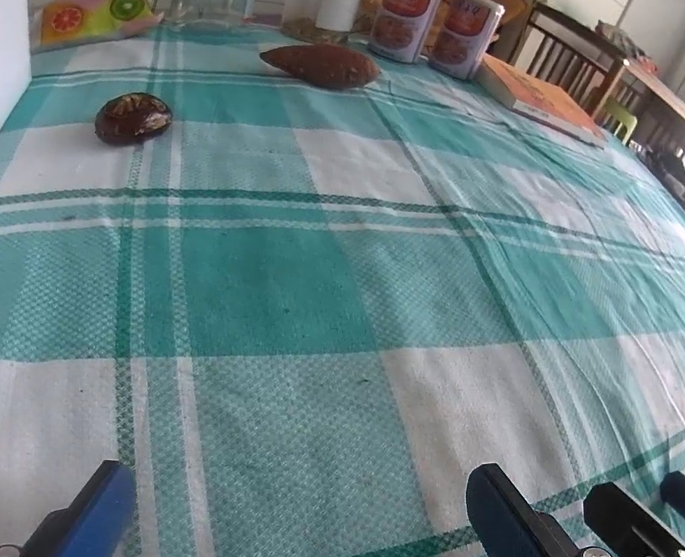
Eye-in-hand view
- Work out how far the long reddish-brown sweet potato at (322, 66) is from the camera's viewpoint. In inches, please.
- 13.0 inches.
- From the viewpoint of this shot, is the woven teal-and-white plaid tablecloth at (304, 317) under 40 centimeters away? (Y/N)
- Y
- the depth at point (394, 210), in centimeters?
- Maybe 24.5 centimeters.
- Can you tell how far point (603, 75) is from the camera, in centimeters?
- About 163.5 centimeters from the camera.
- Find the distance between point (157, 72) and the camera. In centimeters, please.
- 29.9 centimeters, roughly.
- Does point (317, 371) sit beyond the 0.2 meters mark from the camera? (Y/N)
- N
